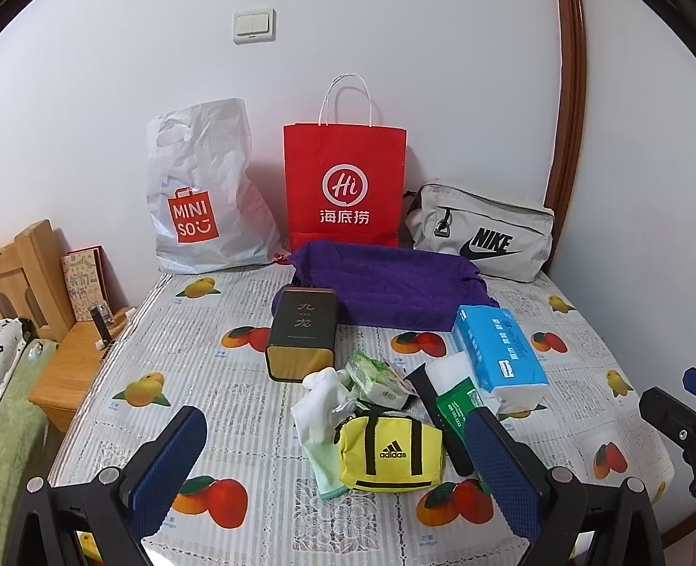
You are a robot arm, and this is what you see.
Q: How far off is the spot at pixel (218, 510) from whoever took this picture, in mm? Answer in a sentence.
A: The z-distance from the camera to the spot at pixel (218, 510) is 212 mm.
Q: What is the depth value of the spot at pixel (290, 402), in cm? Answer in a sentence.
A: The spot at pixel (290, 402) sits 33.7 cm from the camera.
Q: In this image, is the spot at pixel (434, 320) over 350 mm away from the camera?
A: Yes
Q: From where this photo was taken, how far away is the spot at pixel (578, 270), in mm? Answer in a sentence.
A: The z-distance from the camera to the spot at pixel (578, 270) is 682 mm.
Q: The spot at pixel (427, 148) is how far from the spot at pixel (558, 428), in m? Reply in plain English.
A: Straight-line distance, the spot at pixel (558, 428) to the spot at pixel (427, 148): 0.631 m.
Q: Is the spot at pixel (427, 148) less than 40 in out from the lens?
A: Yes
